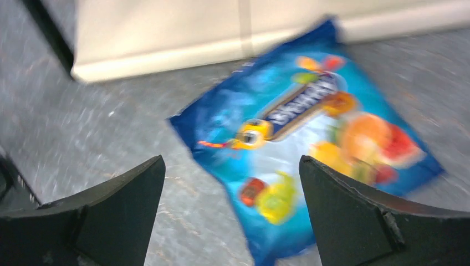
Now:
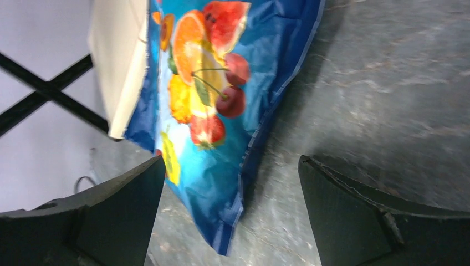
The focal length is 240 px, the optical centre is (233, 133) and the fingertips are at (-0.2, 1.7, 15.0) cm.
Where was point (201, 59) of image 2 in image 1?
[369, 155]
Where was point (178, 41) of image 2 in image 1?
[356, 126]
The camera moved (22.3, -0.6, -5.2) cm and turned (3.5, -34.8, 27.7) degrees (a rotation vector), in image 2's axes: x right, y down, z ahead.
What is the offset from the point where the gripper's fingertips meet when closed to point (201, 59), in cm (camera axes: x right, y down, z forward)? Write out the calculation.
In image 1: (369, 155)
Lens distortion: small
Without the rotation = (369, 155) rotated by (-3.5, 34.8, -27.7) degrees = (713, 9)
Shift in x = 713 − 201 = 512 px
Pixels from centre = 713 − 233 = 480 px
Depth = (focal length × move right − pixels from centre × move ahead) ÷ shift = (240 × 22.3 − 480 × (-5.2)) ÷ 512 = (5352 − (-2496)) ÷ 512 = 7848 ÷ 512 = 15.3 cm
Right of the camera = (x − centre x) × depth ÷ focal length = (201 − 233) × 15.3 ÷ 240 = -2.0 cm
Down from the camera = (y − centre y) × depth ÷ focal length = (59 − 133) × 15.3 ÷ 240 = -4.7 cm
Offset = (right, down, depth) − fingertips = (-2.0, -4.7, 15.3) − (-0.2, 1.7, 15.0) = (-1.8, -6.4, 0.3) cm
Between the fingers? no
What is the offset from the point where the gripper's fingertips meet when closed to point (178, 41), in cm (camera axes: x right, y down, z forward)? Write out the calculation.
In image 1: (356, 126)
Lens distortion: small
Without the rotation = (356, 126) rotated by (-3.5, 34.8, -27.7) degrees = (629, -15)
Shift in x = 629 − 178 = 451 px
Pixels from centre = 629 − 233 = 396 px
Depth = (focal length × move right − pixels from centre × move ahead) ÷ shift = (240 × 22.3 − 396 × (-5.2)) ÷ 451 = (5352 − (-2059.2)) ÷ 451 = 7411.2 ÷ 451 = 16.4 cm
Right of the camera = (x − centre x) × depth ÷ focal length = (178 − 233) × 16.4 ÷ 240 = -3.8 cm
Down from the camera = (y − centre y) × depth ÷ focal length = (41 − 133) × 16.4 ÷ 240 = -6.3 cm
Offset = (right, down, depth) − fingertips = (-3.8, -6.3, 16.4) − (-0.2, 1.7, 15.0) = (-3.6, -8.0, 1.4) cm
Between the fingers? no
